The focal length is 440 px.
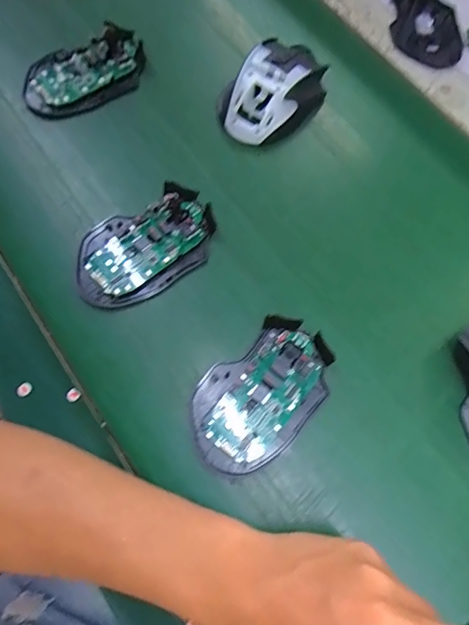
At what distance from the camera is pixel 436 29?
1.492 feet

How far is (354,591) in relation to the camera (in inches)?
8.11

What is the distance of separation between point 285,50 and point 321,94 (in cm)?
5.0

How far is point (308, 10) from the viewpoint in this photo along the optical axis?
0.47 meters

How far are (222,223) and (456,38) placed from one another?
1.091 ft

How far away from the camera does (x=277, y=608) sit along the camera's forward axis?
21.0 centimetres

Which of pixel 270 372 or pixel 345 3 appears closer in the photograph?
pixel 270 372

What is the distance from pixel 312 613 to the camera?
202 mm

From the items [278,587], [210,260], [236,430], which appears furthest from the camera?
[210,260]

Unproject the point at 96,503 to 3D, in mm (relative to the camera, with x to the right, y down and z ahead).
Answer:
(-77, 106, 245)

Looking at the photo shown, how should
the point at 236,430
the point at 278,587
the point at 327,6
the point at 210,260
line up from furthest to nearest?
the point at 327,6
the point at 210,260
the point at 236,430
the point at 278,587

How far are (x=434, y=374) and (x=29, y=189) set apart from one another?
17.22 inches

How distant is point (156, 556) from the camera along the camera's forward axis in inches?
9.10

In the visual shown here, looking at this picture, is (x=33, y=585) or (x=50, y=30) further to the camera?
(x=50, y=30)

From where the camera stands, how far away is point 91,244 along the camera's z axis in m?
0.34

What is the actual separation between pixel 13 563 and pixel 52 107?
0.35 metres

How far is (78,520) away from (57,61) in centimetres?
38.6

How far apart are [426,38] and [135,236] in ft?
1.20

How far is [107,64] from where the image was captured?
1.334 ft

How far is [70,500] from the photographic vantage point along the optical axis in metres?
0.24

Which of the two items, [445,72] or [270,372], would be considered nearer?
[270,372]

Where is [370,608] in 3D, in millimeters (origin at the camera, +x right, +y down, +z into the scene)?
(61, 133, 197)

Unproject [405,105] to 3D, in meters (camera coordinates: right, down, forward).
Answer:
(0.161, -0.195, 0.415)
